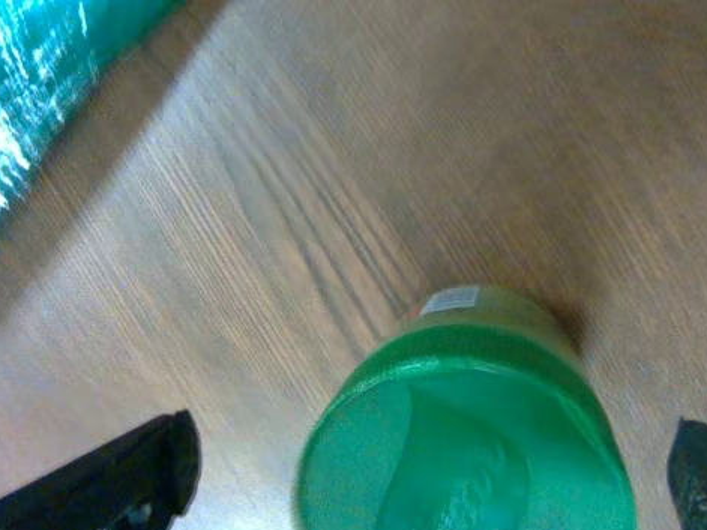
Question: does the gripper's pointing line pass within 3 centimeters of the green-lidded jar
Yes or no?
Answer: yes

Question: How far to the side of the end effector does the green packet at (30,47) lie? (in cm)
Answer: 13.5 left

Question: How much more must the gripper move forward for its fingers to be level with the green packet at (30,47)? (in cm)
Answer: 11.0

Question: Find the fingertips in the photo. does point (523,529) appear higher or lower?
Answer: lower

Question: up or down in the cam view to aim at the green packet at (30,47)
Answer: up

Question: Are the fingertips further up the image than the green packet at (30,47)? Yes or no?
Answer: no

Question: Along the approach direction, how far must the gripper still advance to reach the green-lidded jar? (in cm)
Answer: 0.7

